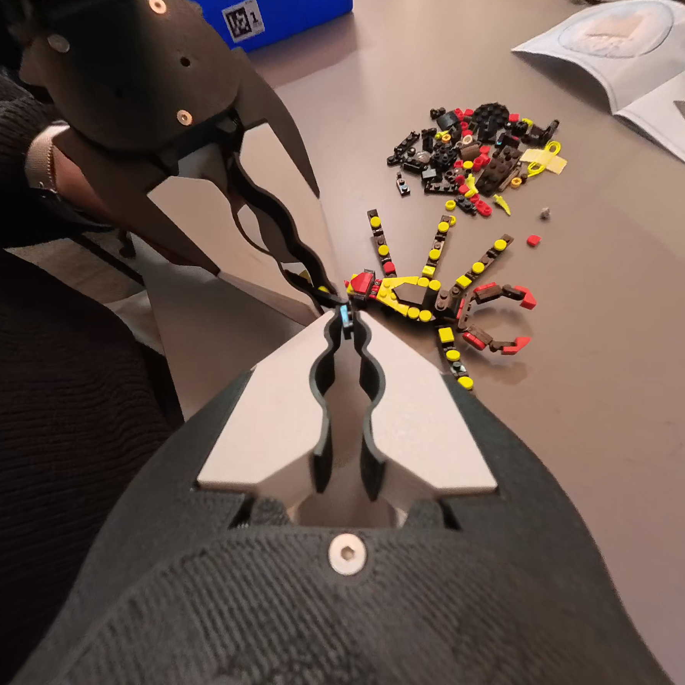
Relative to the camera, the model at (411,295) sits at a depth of 212mm.
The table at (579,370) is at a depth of 198mm.
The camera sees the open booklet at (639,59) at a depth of 257mm.
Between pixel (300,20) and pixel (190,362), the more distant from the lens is pixel (300,20).
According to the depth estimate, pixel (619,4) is 285mm from the camera.
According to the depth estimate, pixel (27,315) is 220mm from the camera.
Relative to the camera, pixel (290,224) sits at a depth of 153mm.
